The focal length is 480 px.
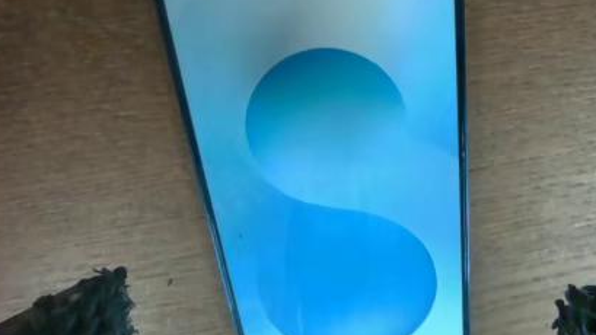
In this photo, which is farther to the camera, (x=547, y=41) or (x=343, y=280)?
(x=343, y=280)

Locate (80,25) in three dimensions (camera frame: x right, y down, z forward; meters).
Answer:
(-0.058, -0.038, 0.132)

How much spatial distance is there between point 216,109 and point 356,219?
0.049 metres

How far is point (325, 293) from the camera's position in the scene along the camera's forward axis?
0.482 ft

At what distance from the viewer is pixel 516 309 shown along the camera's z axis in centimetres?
16.1

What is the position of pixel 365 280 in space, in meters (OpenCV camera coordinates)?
(0.021, 0.034, 0.144)

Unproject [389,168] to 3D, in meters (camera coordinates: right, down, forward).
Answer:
(0.025, 0.000, 0.128)

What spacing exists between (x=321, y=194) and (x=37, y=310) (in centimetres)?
7.1

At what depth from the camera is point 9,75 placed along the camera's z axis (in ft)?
0.459

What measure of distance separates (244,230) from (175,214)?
0.088 ft

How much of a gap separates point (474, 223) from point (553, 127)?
0.039 meters

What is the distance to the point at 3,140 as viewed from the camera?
0.148m

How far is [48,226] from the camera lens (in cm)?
15.9

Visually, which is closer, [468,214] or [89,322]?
[89,322]

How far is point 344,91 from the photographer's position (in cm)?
12.1

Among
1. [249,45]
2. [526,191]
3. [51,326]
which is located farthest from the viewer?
[526,191]

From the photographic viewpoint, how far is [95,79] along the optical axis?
5.45 inches

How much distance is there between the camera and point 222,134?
0.129 meters

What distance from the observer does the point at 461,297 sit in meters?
0.145

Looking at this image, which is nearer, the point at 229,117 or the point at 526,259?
the point at 229,117

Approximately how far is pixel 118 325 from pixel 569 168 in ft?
0.426

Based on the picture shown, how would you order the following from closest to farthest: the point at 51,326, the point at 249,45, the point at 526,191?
1. the point at 51,326
2. the point at 249,45
3. the point at 526,191
